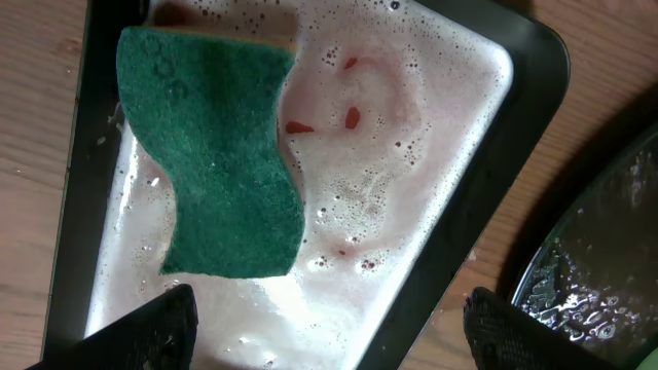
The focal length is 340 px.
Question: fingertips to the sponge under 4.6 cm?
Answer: no

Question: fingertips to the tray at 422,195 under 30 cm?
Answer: yes

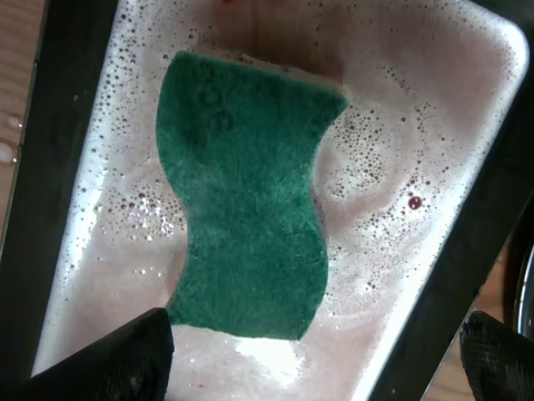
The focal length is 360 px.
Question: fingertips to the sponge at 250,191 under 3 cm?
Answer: no

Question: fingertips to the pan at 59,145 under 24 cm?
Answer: yes

